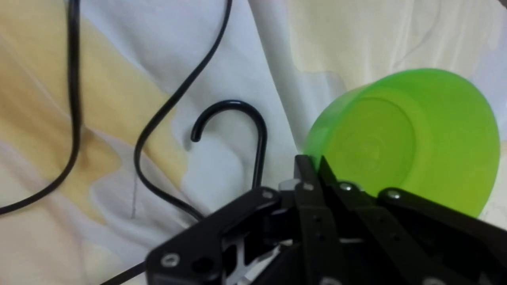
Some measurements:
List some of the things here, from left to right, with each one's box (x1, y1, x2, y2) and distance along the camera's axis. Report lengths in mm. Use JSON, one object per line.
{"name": "black cable", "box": [0, 0, 82, 215], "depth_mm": 153}
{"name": "black clothes hanger", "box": [0, 0, 267, 285], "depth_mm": 153}
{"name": "black clothes hanger", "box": [191, 100, 267, 188], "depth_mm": 199}

